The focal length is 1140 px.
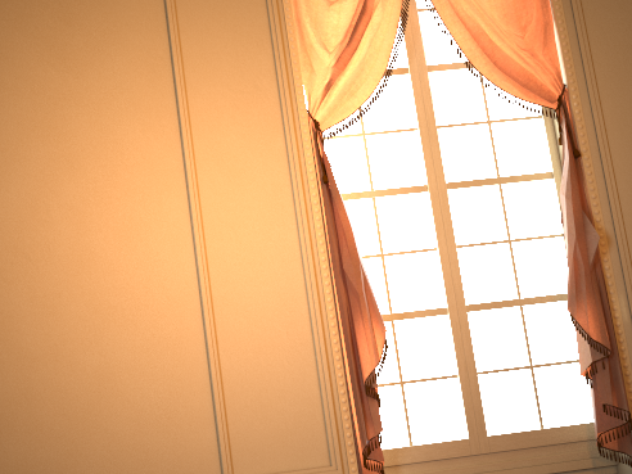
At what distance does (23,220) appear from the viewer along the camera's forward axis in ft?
15.1

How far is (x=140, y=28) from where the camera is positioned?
17.0 feet

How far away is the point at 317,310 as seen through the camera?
5.25 m

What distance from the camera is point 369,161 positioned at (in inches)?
226

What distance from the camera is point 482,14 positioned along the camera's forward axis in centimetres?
574

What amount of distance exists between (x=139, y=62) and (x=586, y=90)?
219 centimetres

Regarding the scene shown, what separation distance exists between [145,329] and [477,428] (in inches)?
68.1

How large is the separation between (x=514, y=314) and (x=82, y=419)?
225cm

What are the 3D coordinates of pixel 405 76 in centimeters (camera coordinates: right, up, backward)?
(45, 82, -586)

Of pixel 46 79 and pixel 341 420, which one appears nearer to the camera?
pixel 46 79

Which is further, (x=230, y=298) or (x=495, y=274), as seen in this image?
(x=495, y=274)

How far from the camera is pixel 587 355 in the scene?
5436 millimetres

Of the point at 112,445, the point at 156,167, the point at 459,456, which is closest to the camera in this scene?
the point at 112,445

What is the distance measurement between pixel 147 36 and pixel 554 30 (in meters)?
2.04

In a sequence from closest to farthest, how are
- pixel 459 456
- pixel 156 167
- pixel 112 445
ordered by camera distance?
pixel 112 445
pixel 156 167
pixel 459 456

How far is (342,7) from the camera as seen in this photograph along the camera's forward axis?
5.66 meters

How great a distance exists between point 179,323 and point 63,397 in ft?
2.13

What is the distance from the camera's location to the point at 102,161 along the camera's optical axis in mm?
4913

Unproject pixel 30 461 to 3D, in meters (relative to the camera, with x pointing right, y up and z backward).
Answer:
(-1.11, -0.88, -4.37)

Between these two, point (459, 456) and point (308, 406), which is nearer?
point (308, 406)

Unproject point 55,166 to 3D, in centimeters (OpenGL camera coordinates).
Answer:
(-110, 30, -476)

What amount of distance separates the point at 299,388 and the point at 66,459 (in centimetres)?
116

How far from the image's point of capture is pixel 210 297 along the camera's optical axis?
5041 millimetres
